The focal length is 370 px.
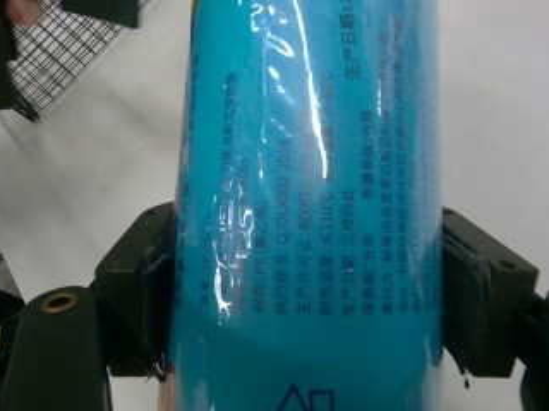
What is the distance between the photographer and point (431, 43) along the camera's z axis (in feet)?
0.250

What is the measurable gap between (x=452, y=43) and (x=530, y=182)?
0.087 metres

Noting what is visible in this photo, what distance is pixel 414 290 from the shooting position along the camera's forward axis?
6.7cm

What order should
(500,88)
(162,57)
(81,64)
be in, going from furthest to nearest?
(81,64)
(162,57)
(500,88)

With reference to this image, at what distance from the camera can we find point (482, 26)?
0.202 meters

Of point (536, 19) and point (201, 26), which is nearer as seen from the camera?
point (201, 26)

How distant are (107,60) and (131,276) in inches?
11.09

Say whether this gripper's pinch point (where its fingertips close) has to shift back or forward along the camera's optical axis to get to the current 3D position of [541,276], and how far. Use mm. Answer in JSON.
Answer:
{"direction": "forward", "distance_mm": 42}

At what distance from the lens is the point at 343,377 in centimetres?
6.2

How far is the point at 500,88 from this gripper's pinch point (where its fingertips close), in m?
0.146

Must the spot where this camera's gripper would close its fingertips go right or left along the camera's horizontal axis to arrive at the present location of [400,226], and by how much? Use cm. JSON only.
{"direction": "right", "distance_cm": 1.7}

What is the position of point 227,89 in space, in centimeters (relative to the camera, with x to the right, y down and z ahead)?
(-0.9, -2.1, 6.8)

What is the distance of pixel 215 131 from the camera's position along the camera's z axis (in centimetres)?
6.9

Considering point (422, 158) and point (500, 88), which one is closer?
point (422, 158)

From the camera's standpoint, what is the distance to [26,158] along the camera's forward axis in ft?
0.929

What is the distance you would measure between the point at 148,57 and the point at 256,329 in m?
0.270

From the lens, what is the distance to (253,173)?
6.5 centimetres

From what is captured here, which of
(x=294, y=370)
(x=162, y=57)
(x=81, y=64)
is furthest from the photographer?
(x=81, y=64)

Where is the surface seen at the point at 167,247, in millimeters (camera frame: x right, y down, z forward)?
(-24, 9, 82)

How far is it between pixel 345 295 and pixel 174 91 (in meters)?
0.232

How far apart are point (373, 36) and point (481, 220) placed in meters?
0.132

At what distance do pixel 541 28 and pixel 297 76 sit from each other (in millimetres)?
194

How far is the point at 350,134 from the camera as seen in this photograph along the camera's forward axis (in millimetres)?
65

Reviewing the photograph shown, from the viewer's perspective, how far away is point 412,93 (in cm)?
7.0

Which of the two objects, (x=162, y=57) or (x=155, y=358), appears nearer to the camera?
(x=155, y=358)

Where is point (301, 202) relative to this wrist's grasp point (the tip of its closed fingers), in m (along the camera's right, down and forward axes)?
(-0.001, -0.007, -0.049)

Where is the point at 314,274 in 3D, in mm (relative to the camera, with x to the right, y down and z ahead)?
(7, 12, 62)
